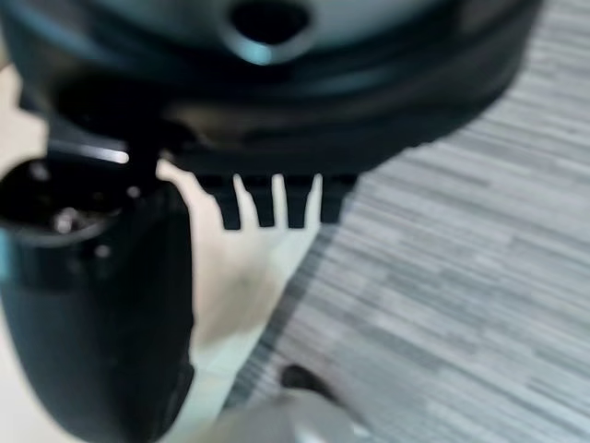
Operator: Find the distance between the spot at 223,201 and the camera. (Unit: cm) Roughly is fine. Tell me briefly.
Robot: Along the camera's viewing axis, the spot at 223,201 is 11 cm out.
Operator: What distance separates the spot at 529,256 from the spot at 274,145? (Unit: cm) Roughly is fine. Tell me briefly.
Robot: Between the spot at 529,256 and the spot at 274,145, the distance is 74 cm.
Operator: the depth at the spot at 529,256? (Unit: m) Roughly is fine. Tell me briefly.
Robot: The spot at 529,256 lies at roughly 0.59 m from the camera.
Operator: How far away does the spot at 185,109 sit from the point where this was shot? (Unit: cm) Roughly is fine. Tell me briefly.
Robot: The distance from the camera to the spot at 185,109 is 5 cm.
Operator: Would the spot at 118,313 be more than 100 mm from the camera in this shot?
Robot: No.
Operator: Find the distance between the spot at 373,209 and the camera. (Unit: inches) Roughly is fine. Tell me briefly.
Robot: The depth of the spot at 373,209 is 27 in.
